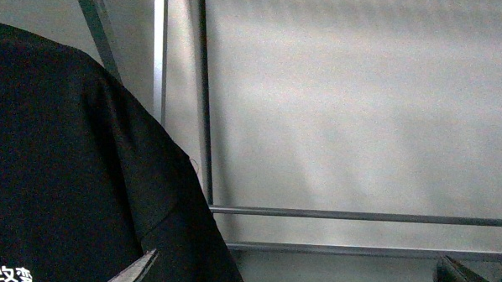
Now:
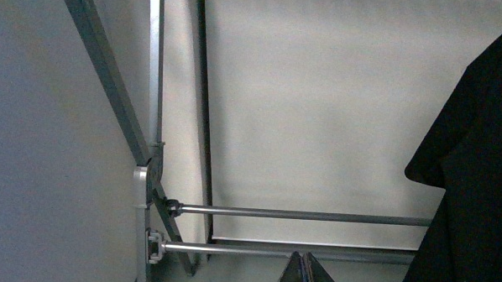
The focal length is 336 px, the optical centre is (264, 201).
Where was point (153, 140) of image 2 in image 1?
hidden
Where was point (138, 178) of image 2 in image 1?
hidden
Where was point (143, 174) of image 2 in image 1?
hidden
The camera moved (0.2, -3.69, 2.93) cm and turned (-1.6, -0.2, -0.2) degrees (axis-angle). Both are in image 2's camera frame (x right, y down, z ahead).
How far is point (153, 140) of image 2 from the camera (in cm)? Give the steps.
Match in image 1: hidden, so can't triangulate
Depth: about 88.2 cm
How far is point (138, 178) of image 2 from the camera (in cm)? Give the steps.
Match in image 1: hidden, so can't triangulate
Depth: about 82.0 cm
